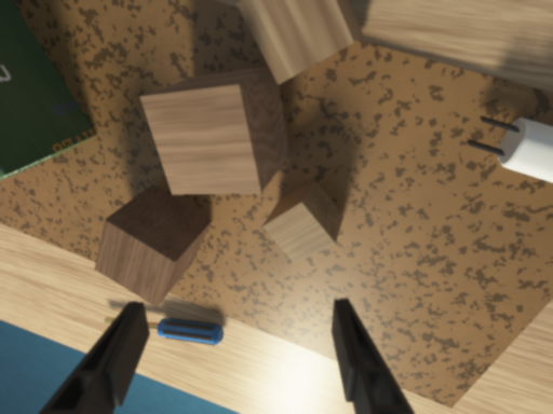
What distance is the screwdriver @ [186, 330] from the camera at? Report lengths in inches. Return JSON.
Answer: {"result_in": 13.2}
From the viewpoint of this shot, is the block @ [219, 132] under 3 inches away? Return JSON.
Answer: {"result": false}
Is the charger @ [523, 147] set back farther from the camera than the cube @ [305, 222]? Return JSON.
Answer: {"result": false}
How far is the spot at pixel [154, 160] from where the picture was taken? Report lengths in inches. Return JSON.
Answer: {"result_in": 10.5}
